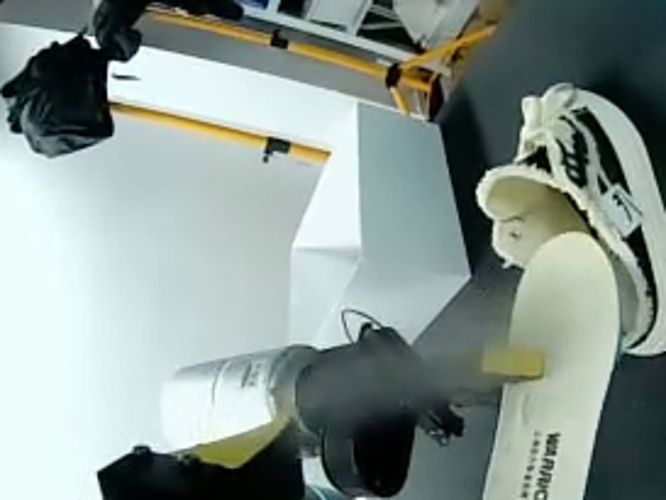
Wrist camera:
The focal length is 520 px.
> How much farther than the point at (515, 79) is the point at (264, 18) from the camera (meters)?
The depth of the point at (264, 18) minus the depth of the point at (515, 79) comes out to 1.76 m.
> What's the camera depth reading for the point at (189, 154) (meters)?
The distance from the camera to the point at (189, 154) comes out to 2.23 m.
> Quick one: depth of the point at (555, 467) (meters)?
The depth of the point at (555, 467) is 0.25 m.
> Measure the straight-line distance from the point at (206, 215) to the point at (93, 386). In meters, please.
A string stretched from the point at (206, 215) to the point at (93, 386) would measure 0.83 m.
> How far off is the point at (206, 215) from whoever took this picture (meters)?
The camera sees the point at (206, 215) at a depth of 2.07 m.
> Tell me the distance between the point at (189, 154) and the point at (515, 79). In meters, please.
The segment joining the point at (189, 154) and the point at (515, 79) has a length of 1.88 m.
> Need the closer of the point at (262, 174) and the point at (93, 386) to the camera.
Comparing the point at (262, 174) and the point at (93, 386), the smaller distance from the camera belongs to the point at (93, 386).
